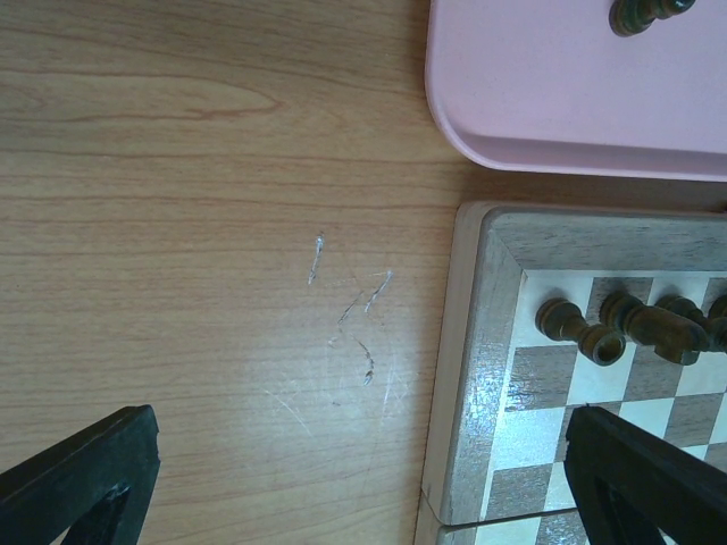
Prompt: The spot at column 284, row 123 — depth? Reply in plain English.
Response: Measured from the camera, the spot at column 284, row 123 is 15.9 cm away.

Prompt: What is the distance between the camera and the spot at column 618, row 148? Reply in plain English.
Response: The spot at column 618, row 148 is at a depth of 18.9 cm.

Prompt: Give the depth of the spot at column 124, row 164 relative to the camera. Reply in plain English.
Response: From the lens, the spot at column 124, row 164 is about 15.1 cm away.

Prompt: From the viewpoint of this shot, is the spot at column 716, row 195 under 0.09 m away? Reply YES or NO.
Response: NO.

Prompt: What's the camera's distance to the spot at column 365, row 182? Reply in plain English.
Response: The distance between the lens and the spot at column 365, row 182 is 17.2 cm.

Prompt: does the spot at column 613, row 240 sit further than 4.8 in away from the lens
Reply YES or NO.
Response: YES.

